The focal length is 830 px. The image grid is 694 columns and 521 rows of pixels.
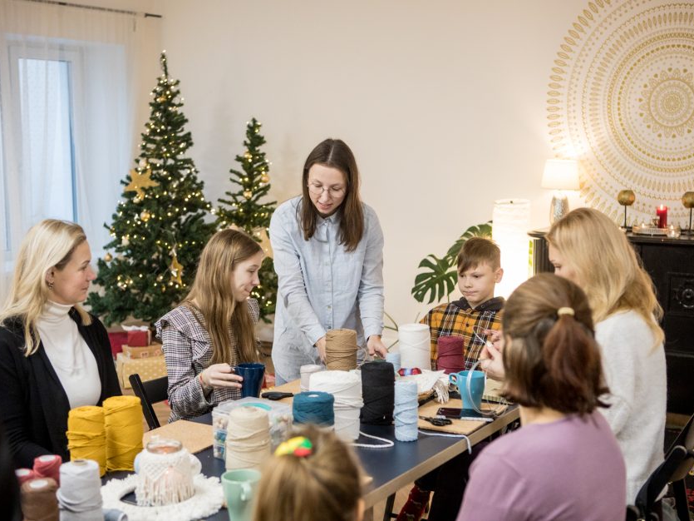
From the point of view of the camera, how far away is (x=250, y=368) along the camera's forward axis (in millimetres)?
2341

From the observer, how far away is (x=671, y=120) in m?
4.89

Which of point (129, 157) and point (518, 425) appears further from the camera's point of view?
point (129, 157)

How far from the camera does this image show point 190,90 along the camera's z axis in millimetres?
6985

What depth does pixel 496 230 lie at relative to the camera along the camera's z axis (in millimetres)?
5001

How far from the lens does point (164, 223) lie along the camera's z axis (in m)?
5.97

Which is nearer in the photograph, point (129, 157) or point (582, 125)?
point (582, 125)

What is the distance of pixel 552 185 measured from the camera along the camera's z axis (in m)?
5.00

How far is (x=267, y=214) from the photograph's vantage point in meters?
6.13

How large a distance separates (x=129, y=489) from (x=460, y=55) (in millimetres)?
4375

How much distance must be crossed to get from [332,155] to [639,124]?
2793 mm

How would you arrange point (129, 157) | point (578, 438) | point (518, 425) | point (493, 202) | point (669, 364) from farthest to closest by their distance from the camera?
point (129, 157) > point (493, 202) > point (669, 364) > point (518, 425) > point (578, 438)

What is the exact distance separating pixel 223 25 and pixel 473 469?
5.81 meters

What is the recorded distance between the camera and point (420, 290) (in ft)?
16.8

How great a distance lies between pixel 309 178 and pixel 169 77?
14.8 feet

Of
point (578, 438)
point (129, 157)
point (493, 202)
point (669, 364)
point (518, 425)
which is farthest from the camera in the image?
point (129, 157)

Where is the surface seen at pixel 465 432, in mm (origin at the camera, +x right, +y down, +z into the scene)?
(322, 465, 2240)

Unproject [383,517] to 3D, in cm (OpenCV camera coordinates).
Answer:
(15, 105, 337)

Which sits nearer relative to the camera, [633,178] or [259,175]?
[633,178]

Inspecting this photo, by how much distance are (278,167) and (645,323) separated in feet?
15.3

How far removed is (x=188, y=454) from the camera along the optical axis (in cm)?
179

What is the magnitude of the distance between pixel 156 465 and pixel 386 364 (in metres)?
0.74

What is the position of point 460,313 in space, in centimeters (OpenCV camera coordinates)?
(47, 22, 340)
